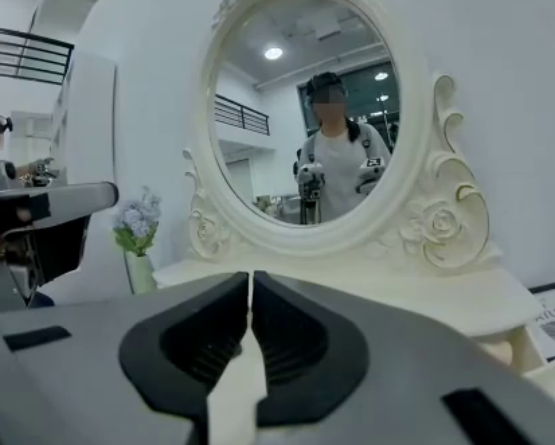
the camera and pixel (112, 179) less than 40 cm apart? True or false? Answer: False
Which lies at a shorter distance from the camera: pixel (245, 264) or pixel (415, 78)? Answer: Pixel (415, 78)
I'd like the distance from the camera to pixel (97, 206). Answer: 13.6 cm
I'm checking: pixel (378, 219) further than 20 cm from the camera? True or false? Answer: True
Pixel (82, 67) is how far from pixel (112, 179)? Answer: 65.7 cm
